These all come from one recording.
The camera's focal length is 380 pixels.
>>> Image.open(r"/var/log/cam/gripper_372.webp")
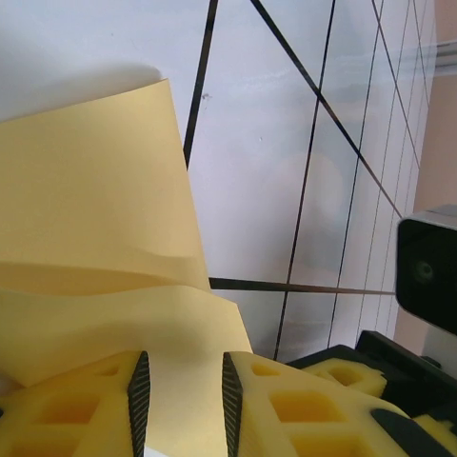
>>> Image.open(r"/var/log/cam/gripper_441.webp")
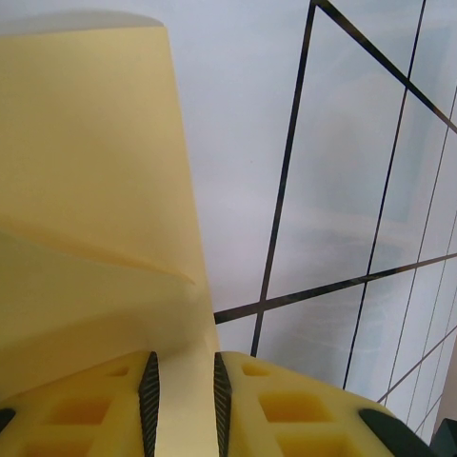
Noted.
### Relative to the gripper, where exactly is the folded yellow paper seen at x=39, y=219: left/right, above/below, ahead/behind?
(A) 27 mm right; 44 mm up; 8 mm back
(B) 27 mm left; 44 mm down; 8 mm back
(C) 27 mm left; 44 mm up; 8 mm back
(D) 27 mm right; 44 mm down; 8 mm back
(C)

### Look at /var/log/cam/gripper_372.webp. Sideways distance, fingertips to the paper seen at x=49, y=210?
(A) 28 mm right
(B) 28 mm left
(B)

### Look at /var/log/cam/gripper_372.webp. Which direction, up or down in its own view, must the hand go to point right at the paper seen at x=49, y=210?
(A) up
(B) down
(A)

